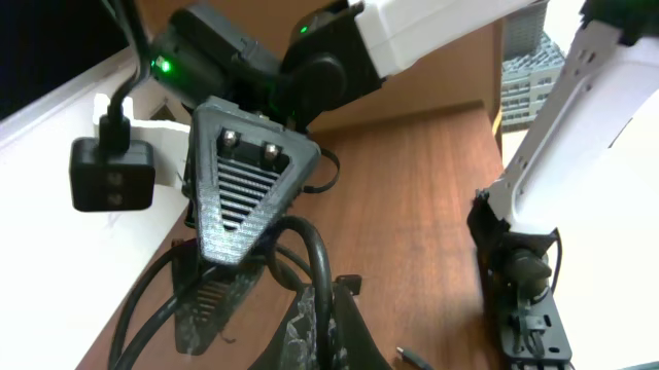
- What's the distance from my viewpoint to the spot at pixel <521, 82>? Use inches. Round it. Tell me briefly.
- The depth of the spot at pixel <521, 82> is 76 inches.
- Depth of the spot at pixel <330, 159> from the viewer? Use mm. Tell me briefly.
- From where the picture was taken, the spot at pixel <330, 159> is about 872 millimetres away.
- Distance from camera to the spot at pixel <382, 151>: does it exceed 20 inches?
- yes
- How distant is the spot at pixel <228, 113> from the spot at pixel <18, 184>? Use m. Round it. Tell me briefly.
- The spot at pixel <18, 184> and the spot at pixel <228, 113> are 0.66 metres apart.
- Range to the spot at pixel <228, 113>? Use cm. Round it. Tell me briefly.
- The spot at pixel <228, 113> appears at a camera distance of 17 centimetres.
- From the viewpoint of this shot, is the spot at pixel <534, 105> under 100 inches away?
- yes
